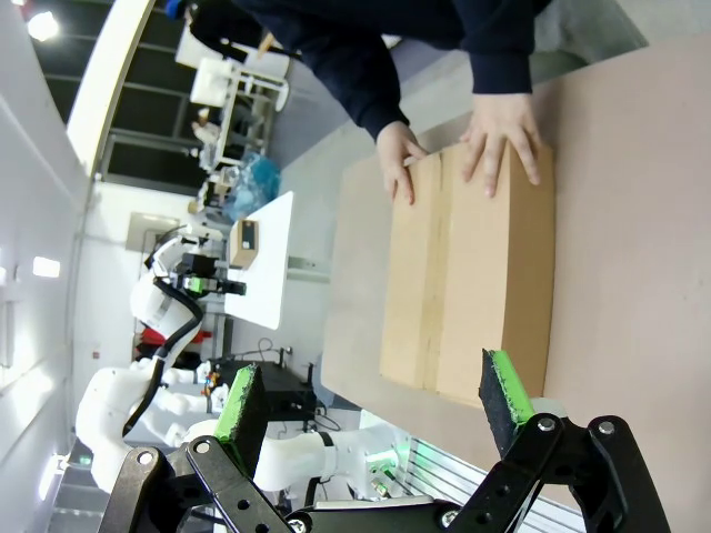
The distance from the camera to the spot at <169, 490> is 9 cm.
The extra depth of the spot at <147, 178> over the spot at <263, 171> is 70 cm.
Of the spot at <52, 220> and the spot at <130, 229>, the one sitting further away is the spot at <130, 229>.
